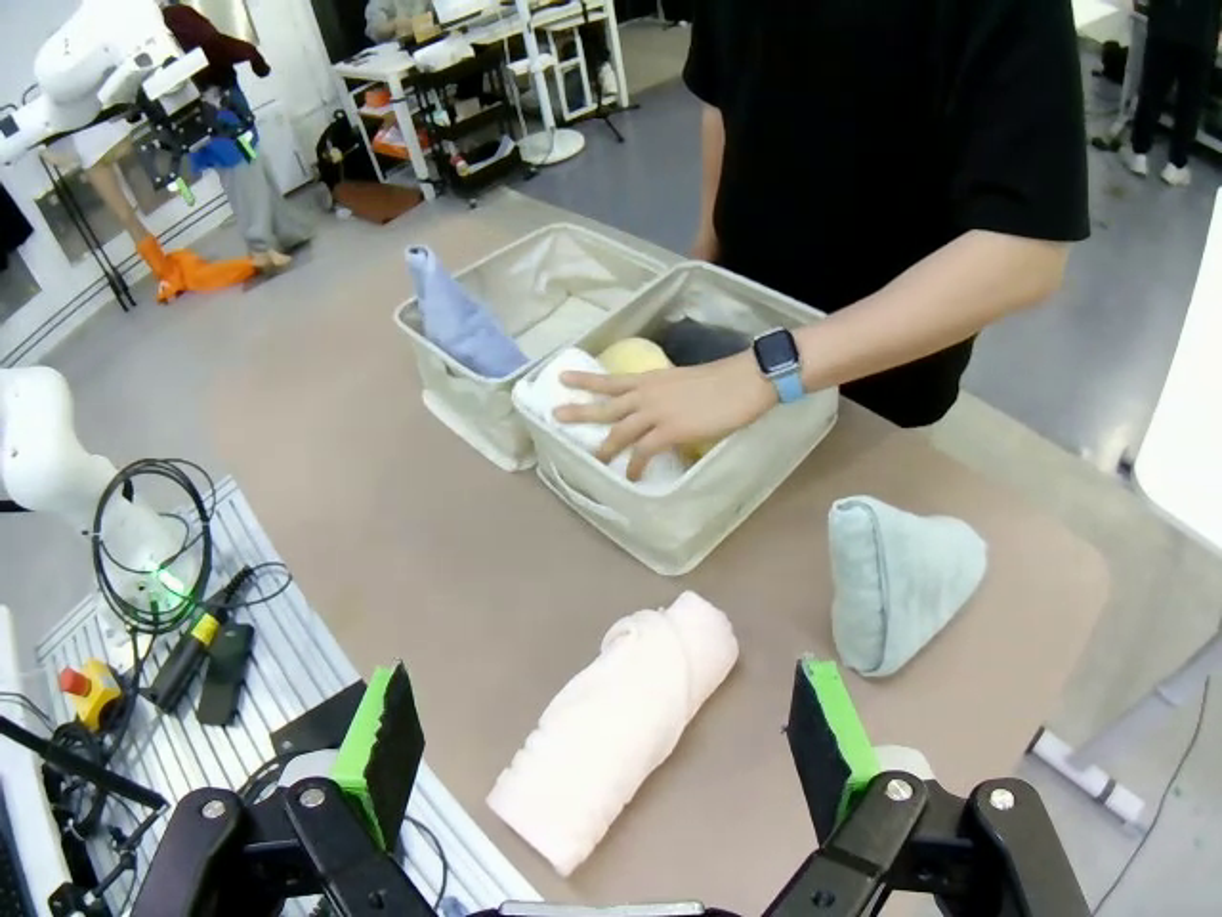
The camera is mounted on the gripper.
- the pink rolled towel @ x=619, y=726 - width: 0.10 metres
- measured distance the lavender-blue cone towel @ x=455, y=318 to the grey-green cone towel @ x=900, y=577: 0.55 metres
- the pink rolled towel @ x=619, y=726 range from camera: 0.50 metres
